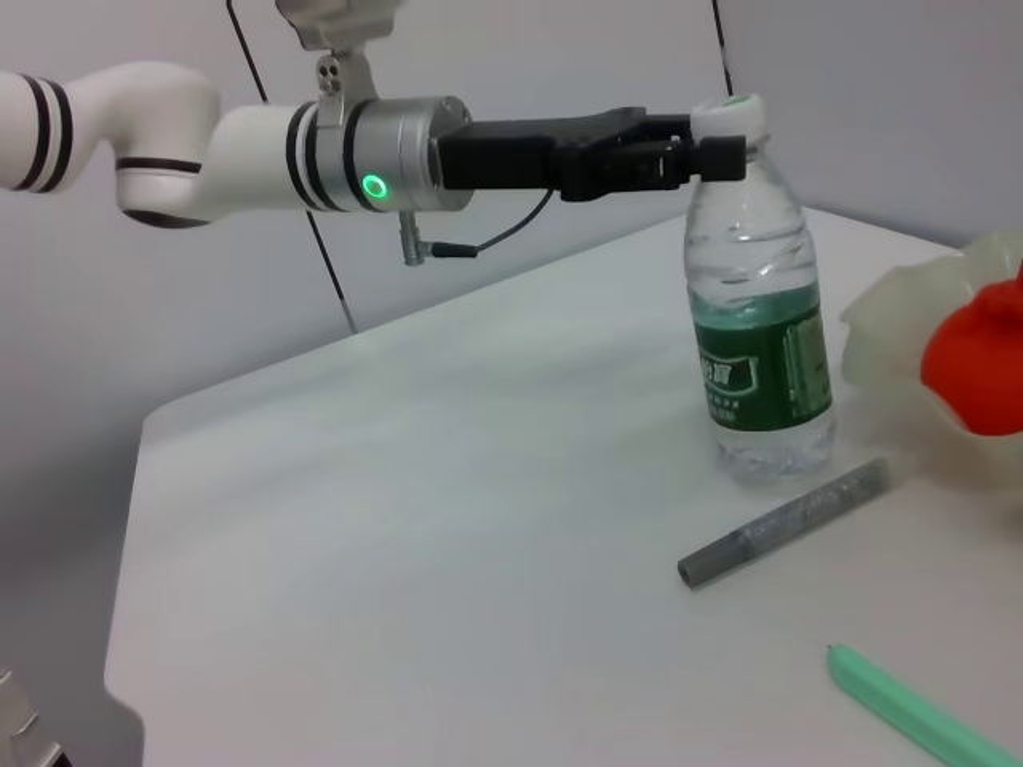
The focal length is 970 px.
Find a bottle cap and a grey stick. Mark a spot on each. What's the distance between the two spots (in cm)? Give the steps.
Bottle cap: at (740, 115), depth ~ 41.8 cm
Grey stick: at (865, 483), depth ~ 44.7 cm
Offset in the image plane ~ 17.3 cm
Depth offset = 44.7 - 41.8 = 2.9 cm
Total distance = sqrt(offset in the image plane**2 + depth offset**2) = sqrt(17.3**2 + 2.9**2) = 17.5 cm
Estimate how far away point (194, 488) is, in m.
0.67
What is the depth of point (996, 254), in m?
0.53
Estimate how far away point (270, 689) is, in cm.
44.6
